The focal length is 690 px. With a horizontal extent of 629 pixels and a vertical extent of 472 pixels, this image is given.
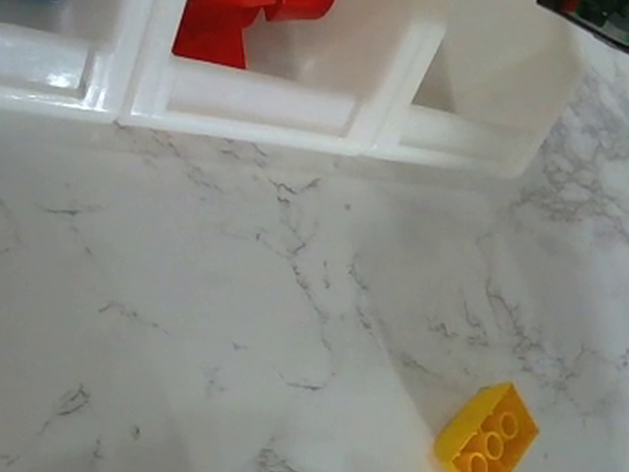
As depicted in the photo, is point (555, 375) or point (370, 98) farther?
point (555, 375)

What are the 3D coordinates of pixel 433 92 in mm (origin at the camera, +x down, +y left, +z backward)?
(-85, -70, -414)

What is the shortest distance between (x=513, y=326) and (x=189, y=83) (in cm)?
24.8

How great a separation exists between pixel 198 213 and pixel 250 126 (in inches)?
1.75

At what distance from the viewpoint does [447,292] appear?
14.99 inches

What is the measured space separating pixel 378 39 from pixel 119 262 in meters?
0.15

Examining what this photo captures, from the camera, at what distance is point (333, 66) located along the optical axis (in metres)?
0.33

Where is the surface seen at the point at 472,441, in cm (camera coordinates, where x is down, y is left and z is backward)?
(10.0, -7.7, -34.0)

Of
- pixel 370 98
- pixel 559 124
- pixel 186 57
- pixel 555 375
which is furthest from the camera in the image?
pixel 559 124

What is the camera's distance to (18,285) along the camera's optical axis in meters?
0.24

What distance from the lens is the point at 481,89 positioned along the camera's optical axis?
409 mm

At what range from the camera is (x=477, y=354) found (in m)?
0.38

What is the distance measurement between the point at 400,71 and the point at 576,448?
25.7cm

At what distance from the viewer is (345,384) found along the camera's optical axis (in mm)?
322

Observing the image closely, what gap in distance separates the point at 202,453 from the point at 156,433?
0.02 metres

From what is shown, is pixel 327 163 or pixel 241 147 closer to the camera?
pixel 241 147

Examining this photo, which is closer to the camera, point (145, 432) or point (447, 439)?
point (145, 432)

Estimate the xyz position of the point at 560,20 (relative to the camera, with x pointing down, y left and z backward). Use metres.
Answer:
(-0.115, -0.131, -0.375)

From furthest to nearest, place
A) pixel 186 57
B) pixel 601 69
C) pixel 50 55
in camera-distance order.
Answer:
pixel 601 69 > pixel 186 57 > pixel 50 55

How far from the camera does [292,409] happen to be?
300 mm

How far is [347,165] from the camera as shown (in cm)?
35.8

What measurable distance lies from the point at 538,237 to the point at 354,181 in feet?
0.51

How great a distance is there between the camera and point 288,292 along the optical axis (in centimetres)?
31.5
